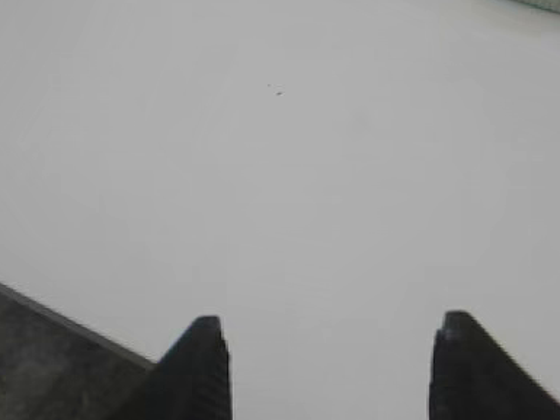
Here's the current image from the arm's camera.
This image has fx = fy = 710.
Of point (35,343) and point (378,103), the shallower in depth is point (378,103).
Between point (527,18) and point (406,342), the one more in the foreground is point (406,342).
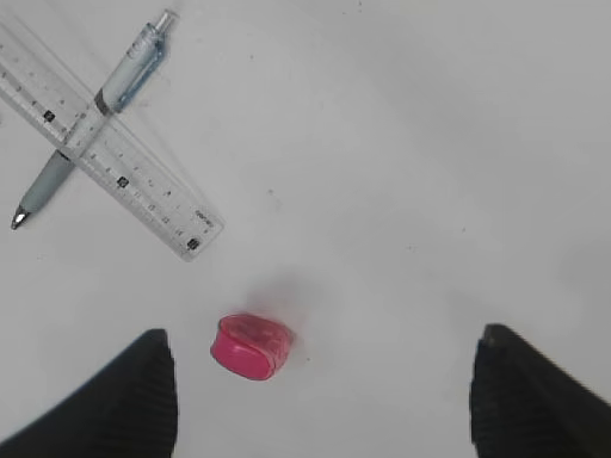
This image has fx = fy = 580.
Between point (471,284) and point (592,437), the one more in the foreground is point (592,437).
